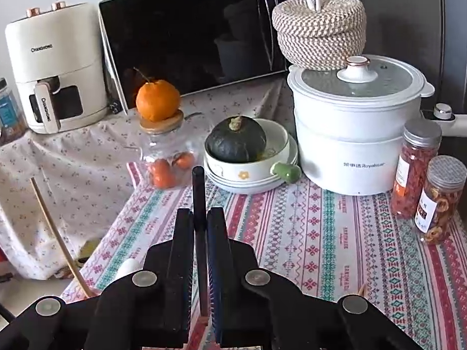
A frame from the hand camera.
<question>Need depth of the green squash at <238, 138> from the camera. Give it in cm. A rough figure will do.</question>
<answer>That's 51 centimetres.</answer>
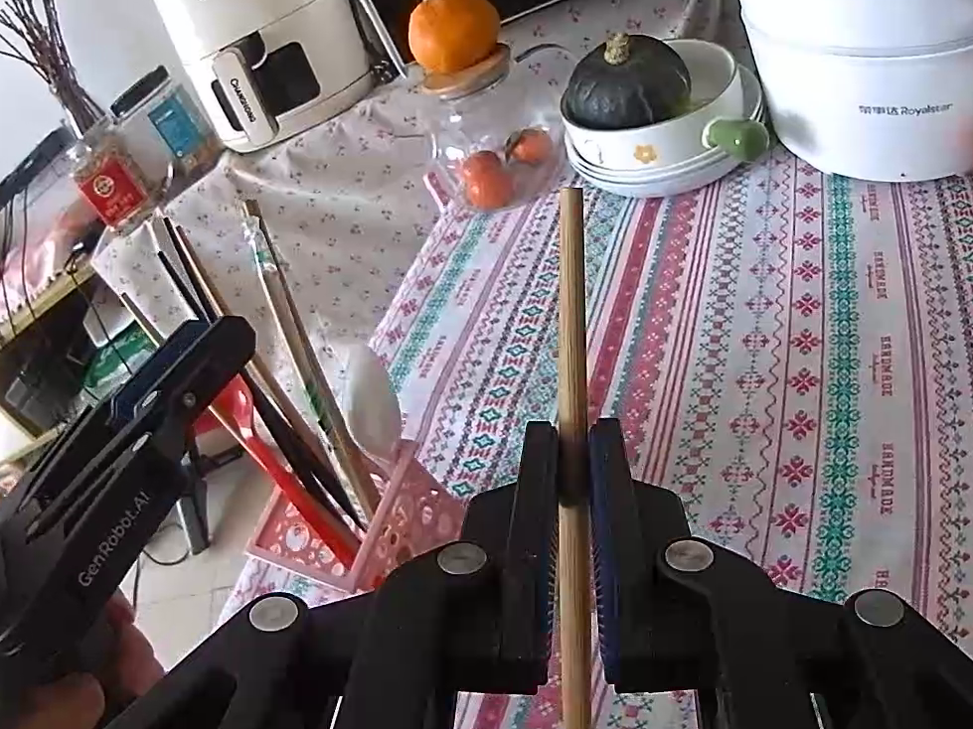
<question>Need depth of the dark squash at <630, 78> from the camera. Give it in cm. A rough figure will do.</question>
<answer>That's 45 centimetres.</answer>
